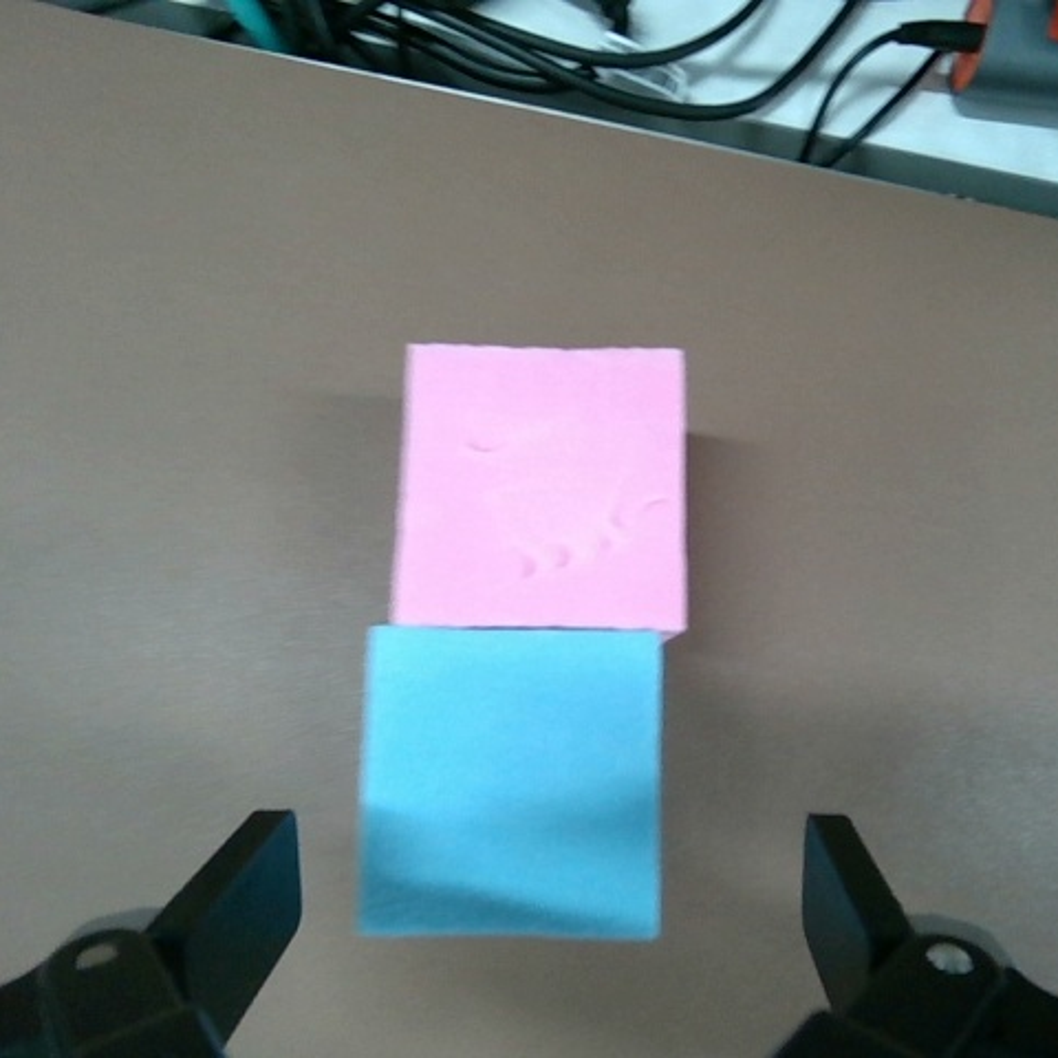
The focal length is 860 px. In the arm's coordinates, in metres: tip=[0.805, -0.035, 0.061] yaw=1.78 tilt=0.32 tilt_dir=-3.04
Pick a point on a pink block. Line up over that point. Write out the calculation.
Pink block: at (541, 519)
Spot straight below the gripper: (550, 860)
Error right in the picture: about -0.002 m
Error up in the picture: about 0.069 m
Picture right, in the arm's axes = (cos(yaw), sin(yaw)) = (cos(1.78), sin(1.78)) = (-0.208, 0.978)
Picture up, in the arm's axes = (-sin(yaw), cos(yaw)) = (-0.978, -0.208)
Move = error right * picture right + error up * picture up = -0.002 * (-0.208, 0.978) + 0.069 * (-0.978, -0.208) = (-0.067, -0.016) m
Target = tip + move = (0.805, -0.035) + (-0.067, -0.016) = (0.738, -0.051) m
Length of the move = sqrt((-0.067)^2 + (-0.016)^2) = 0.069 m
Lined up before the move (within 0.02 m)? 0.069 >= 0.02, so no
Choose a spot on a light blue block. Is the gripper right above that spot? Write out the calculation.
Light blue block: at (512, 743)
Spot straight below the gripper: (550, 860)
Error right in the picture: about -0.008 m
Error up in the picture: about 0.022 m
Picture right, in the arm's axes = (cos(yaw), sin(yaw)) = (cos(1.78), sin(1.78)) = (-0.208, 0.978)
Picture up, in the arm's axes = (-sin(yaw), cos(yaw)) = (-0.978, -0.208)
Move = error right * picture right + error up * picture up = -0.008 * (-0.208, 0.978) + 0.022 * (-0.978, -0.208) = (-0.020, -0.012) m
Target = tip + move = (0.805, -0.035) + (-0.020, -0.012) = (0.785, -0.047) m
Length of the move = sqrt((-0.020)^2 + (-0.012)^2) = 0.023 m
Lined up (within 0.02 m)? 0.023 >= 0.02, so no
